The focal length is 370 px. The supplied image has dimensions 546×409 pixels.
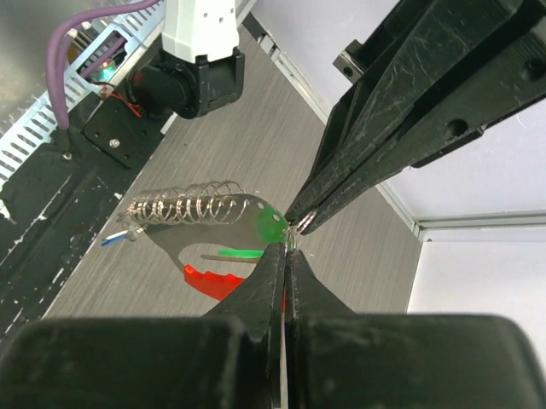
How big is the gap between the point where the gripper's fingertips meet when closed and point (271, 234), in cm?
1.6

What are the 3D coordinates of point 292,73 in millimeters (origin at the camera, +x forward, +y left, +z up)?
(708, -38, 251)

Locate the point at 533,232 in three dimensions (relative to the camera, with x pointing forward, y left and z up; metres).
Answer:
(0.816, -0.604, -0.064)

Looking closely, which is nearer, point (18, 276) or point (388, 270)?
point (18, 276)

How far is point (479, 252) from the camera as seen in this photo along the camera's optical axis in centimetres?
88.5

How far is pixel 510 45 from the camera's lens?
0.402 feet

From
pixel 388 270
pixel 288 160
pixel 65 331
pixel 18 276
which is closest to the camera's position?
pixel 65 331

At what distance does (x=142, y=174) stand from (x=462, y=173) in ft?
2.245

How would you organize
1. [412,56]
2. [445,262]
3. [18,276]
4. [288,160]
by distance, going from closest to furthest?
[412,56]
[18,276]
[288,160]
[445,262]

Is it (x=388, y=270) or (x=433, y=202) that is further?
(x=433, y=202)

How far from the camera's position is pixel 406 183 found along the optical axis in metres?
0.922

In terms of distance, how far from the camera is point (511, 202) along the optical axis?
2.703 feet

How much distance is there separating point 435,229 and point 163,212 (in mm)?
944

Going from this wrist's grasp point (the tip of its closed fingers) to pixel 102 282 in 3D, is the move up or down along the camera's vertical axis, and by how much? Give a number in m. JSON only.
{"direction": "down", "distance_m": 0.069}

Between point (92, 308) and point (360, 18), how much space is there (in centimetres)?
58.5

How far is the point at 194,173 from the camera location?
522 millimetres

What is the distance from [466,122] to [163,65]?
0.332m

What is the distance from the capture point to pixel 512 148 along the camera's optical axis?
70.0 cm

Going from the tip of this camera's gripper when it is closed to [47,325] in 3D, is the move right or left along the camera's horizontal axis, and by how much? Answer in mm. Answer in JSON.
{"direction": "left", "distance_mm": 26}

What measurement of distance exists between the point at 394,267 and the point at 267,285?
83.3 cm

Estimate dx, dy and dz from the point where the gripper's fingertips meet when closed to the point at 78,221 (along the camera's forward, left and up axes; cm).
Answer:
(26.8, 22.0, 0.0)

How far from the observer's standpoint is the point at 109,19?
0.460m

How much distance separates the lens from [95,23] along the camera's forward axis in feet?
1.473

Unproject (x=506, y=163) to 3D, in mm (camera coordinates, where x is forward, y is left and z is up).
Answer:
(736, -484, 86)

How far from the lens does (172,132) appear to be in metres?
0.508

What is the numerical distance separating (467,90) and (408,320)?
0.427ft

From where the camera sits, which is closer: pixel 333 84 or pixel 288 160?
pixel 288 160
